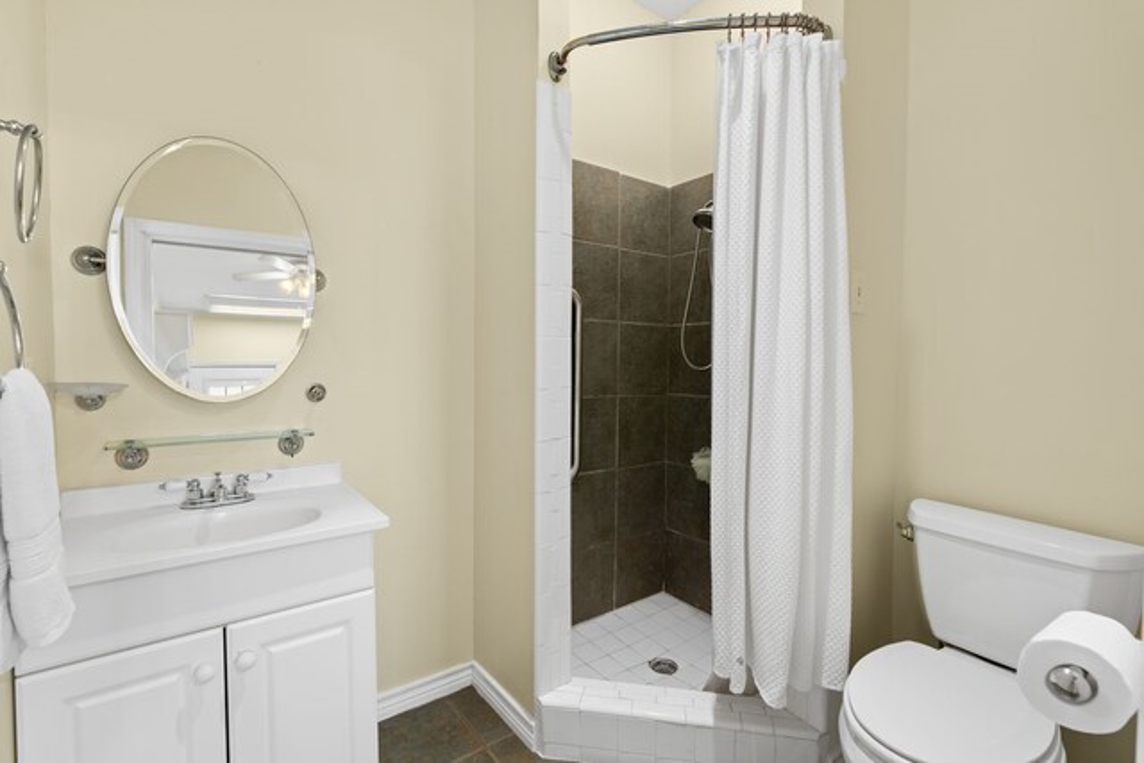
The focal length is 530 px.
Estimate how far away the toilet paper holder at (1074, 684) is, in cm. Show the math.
Edge pixels: (1045, 684), (1097, 684)
Actual span ≈ 7.1 cm
Span in pixels = 1097 − 1045 = 52 px
Depth = focal length × actual span ÷ span in pixels = 530 × 7.1 ÷ 52 = 72.4 cm
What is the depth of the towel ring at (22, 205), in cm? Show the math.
Edge pixels: (29, 123), (28, 242)
Actual span ≈ 20.1 cm
Span in pixels = √((29 − 28)² + (242 − 123)²) = 119 px
Depth = focal length × actual span ÷ span in pixels = 530 × 20.1 ÷ 119 = 89.5 cm
